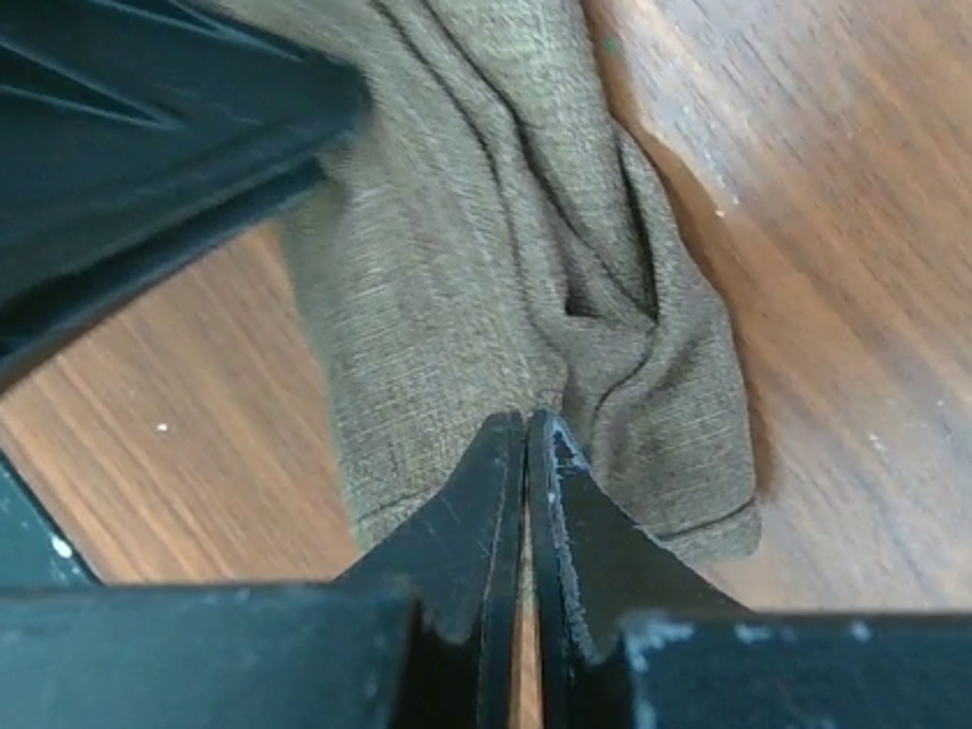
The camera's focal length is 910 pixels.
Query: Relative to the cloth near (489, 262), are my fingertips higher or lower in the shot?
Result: lower
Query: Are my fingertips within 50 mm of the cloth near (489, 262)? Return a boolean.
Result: true
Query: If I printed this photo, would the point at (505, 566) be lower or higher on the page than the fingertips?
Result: lower
